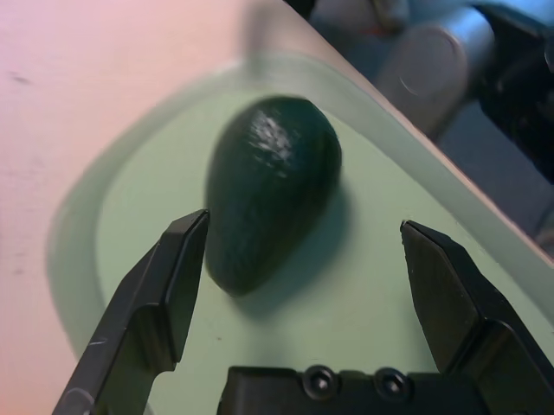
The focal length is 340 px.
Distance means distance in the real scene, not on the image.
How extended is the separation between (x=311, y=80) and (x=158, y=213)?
0.407 feet

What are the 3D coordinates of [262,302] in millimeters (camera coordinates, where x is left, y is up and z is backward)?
(8, -50, -183)

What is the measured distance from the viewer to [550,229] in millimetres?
286

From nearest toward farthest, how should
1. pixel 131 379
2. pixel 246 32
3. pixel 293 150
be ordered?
pixel 131 379
pixel 293 150
pixel 246 32

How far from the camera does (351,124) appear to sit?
0.657 feet

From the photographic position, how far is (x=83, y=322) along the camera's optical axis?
200mm

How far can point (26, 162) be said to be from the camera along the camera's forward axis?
0.776ft

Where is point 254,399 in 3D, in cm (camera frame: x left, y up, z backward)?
(0.4, -3.1, -5.6)

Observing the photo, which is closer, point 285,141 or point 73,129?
point 285,141

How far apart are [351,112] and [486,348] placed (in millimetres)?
153

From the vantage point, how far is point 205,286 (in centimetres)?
19.1

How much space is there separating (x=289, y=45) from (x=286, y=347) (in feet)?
0.603

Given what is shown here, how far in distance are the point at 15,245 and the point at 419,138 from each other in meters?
0.261

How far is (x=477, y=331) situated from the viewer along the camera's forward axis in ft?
0.254

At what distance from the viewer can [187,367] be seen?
18.1 cm

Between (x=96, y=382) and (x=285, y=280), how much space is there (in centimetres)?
12.5

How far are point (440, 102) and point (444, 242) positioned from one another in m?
0.262

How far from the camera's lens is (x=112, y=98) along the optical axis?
23.7 cm

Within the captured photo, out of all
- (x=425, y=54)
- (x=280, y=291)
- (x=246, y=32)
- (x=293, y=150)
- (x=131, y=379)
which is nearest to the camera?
(x=131, y=379)

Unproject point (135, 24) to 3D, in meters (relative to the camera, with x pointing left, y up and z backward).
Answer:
(0.104, 0.136, -0.249)

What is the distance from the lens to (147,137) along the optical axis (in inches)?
8.79

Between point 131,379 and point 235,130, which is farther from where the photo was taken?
point 235,130

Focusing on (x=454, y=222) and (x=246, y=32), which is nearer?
(x=454, y=222)
